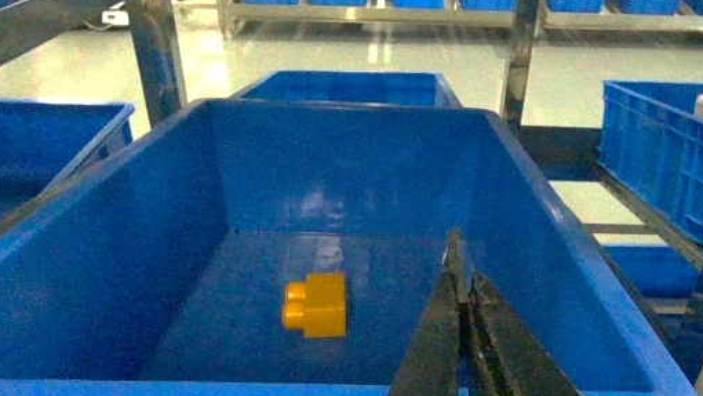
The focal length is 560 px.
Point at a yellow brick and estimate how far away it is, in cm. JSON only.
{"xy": [314, 304], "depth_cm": 51.3}
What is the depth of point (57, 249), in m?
0.352
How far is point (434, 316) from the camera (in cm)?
8.4
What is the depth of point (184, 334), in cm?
51.6
